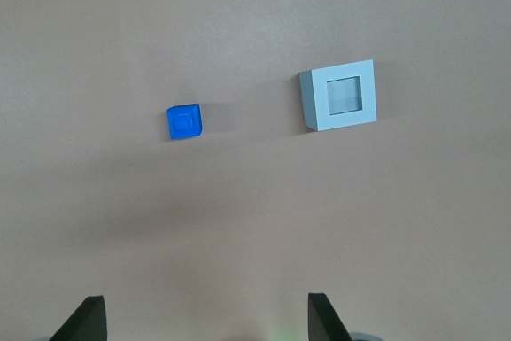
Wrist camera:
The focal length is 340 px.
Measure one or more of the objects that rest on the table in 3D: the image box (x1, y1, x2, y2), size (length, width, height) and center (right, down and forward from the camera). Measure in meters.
1. light blue square block: [299, 60, 377, 131]; [0.100, 0.089, 0.078]; [0.123, -0.118, 0.550] m

